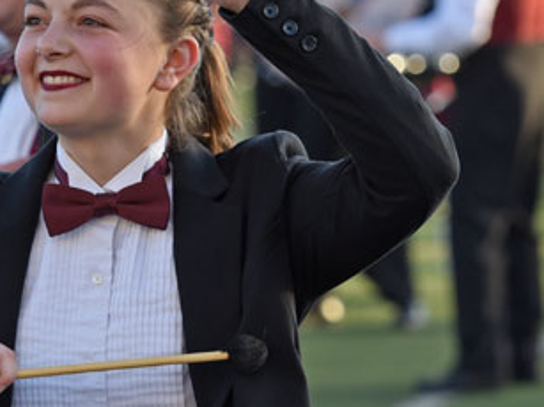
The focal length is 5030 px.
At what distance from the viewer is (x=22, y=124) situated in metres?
8.60

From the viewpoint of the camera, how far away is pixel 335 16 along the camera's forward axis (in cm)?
613

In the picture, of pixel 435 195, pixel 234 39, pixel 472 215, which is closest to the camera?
pixel 435 195

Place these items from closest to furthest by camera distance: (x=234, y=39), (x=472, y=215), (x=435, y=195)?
(x=435, y=195) → (x=472, y=215) → (x=234, y=39)

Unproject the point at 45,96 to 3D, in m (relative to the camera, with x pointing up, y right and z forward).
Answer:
(0.13, -0.28, 6.29)

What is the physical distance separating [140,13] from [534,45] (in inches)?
481

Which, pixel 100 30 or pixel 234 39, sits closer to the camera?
pixel 100 30

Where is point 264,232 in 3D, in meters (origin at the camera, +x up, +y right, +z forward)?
(-0.04, -0.01, 6.38)

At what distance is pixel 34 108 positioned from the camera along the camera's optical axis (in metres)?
6.34

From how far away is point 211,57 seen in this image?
684 centimetres

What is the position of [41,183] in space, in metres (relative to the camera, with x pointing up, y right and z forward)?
(0.03, -0.30, 6.59)

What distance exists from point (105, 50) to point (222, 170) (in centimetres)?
35

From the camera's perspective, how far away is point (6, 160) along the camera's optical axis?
28.0ft

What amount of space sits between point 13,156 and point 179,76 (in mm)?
2032

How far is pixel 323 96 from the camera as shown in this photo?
6.14 m

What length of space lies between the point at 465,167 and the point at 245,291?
39.1ft

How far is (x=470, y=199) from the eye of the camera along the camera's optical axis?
18147 mm

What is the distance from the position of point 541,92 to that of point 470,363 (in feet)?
3.53

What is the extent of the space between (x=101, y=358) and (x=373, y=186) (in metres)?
0.42

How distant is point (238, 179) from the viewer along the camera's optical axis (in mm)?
6511

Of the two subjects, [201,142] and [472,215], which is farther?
[472,215]

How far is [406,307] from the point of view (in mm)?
21638
